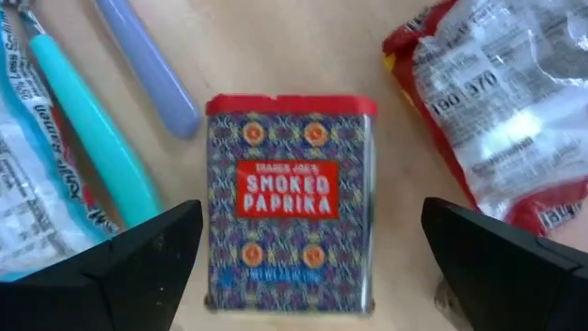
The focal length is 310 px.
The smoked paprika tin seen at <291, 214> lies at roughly 11.3 cm from the camera.
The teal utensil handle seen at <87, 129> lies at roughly 14.7 cm from the camera.
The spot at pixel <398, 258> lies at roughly 15.6 cm from the camera.
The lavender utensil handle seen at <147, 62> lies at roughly 15.3 cm from the camera.
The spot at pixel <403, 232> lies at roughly 15.6 cm from the camera.
